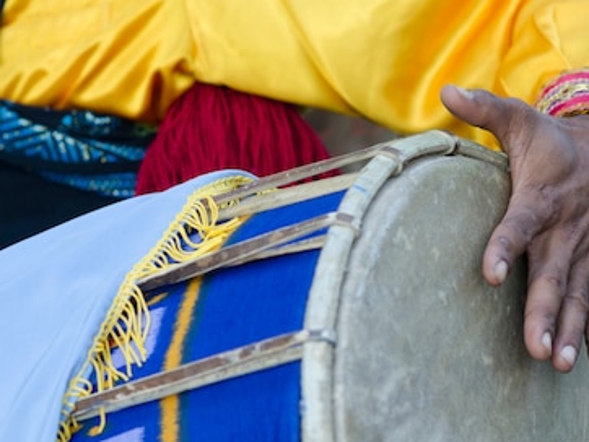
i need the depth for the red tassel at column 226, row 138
1.37 metres
